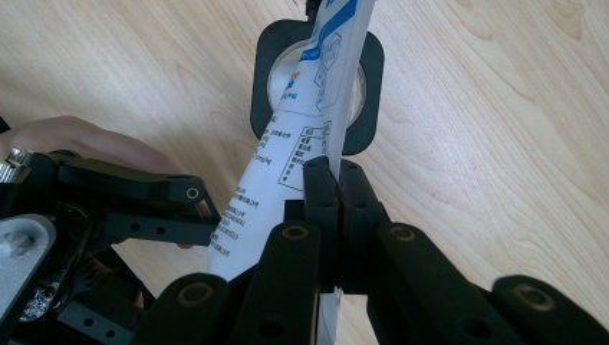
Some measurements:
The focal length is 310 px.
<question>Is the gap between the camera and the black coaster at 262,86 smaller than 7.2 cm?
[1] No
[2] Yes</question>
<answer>[1]</answer>
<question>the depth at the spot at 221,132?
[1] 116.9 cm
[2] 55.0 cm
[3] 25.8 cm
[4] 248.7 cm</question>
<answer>[3]</answer>
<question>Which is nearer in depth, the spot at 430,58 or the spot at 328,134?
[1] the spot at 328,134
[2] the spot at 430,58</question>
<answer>[1]</answer>
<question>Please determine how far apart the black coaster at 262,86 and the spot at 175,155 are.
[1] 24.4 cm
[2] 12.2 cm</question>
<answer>[2]</answer>
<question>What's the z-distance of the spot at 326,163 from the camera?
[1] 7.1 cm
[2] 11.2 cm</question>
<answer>[2]</answer>
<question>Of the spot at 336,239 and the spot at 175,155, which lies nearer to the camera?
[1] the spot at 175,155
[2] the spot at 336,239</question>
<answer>[2]</answer>
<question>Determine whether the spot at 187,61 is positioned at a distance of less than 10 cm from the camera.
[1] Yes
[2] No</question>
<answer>[2]</answer>
